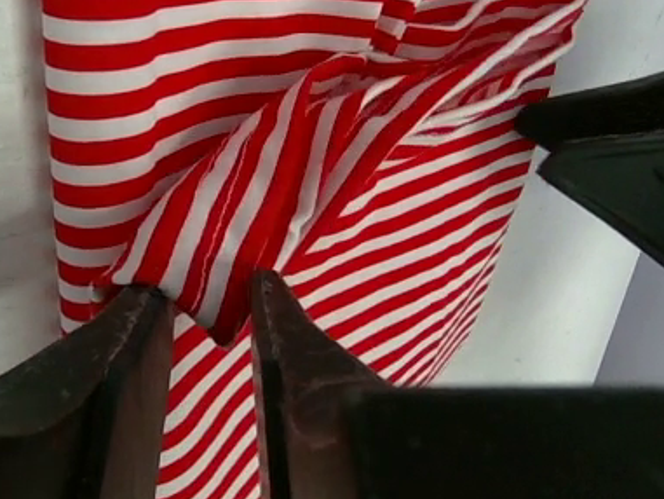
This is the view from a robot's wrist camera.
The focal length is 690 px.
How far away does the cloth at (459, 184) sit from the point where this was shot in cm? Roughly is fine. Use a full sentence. Along the camera's viewing axis, the cloth at (459, 184) is 26 centimetres out.
